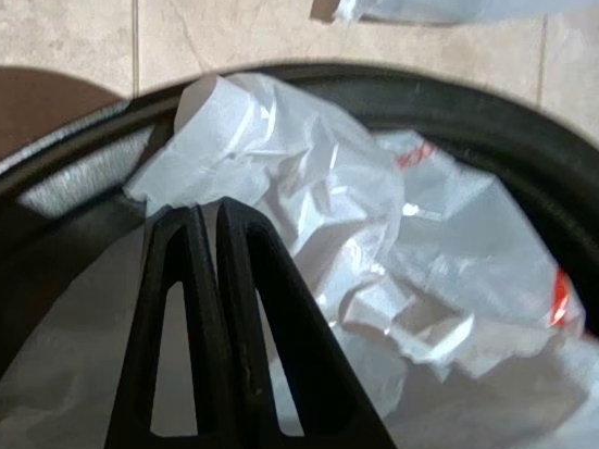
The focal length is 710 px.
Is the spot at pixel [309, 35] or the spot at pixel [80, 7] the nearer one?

It looks like the spot at pixel [80, 7] is nearer.

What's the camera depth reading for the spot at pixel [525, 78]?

The depth is 50.0 cm.

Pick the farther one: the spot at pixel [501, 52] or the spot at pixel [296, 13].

The spot at pixel [501, 52] is farther.

